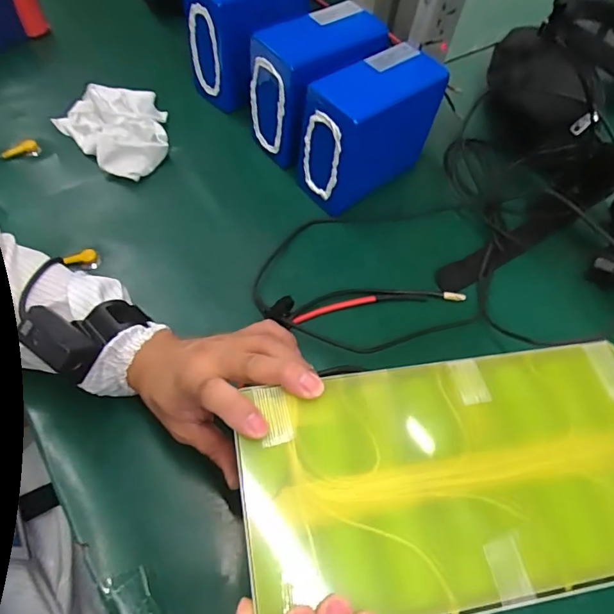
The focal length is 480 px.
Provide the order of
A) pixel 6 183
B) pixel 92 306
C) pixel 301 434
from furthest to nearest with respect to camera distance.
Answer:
pixel 6 183
pixel 92 306
pixel 301 434

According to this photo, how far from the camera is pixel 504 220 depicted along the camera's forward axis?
0.571 m

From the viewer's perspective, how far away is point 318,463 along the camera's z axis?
0.935 ft

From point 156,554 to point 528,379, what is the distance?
0.308 m

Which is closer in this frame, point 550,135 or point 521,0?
point 550,135

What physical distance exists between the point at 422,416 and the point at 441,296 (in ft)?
0.824

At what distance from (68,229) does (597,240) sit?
2.048ft

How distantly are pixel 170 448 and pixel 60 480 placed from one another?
88 mm

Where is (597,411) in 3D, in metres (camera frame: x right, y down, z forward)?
(0.194, 0.070, 0.318)

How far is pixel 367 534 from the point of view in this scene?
268 mm

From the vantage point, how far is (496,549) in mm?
270

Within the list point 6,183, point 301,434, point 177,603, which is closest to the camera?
point 301,434

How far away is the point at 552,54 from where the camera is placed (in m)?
0.646

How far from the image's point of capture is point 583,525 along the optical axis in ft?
0.927

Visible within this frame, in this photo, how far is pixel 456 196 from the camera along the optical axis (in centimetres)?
58.7

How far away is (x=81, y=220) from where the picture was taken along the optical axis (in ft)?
1.780

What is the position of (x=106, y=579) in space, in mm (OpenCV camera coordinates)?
(-152, 207, 361)

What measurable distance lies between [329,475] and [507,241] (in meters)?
0.395

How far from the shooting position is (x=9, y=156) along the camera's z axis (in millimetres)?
570

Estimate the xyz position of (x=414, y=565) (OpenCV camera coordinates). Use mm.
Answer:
(59, 142, 262)

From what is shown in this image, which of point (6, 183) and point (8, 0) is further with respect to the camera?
point (8, 0)

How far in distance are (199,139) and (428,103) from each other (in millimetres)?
327

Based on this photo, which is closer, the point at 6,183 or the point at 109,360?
the point at 109,360
